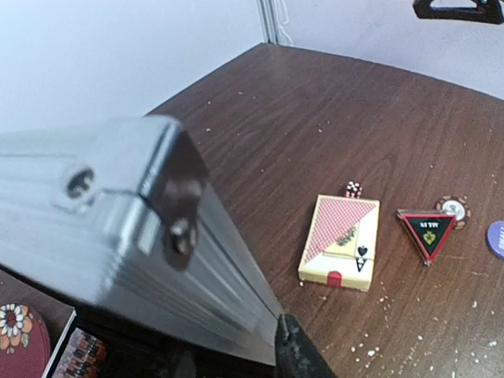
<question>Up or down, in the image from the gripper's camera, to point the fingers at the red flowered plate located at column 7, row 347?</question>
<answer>down</answer>
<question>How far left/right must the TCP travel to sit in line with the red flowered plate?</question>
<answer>258 millimetres to the left</answer>
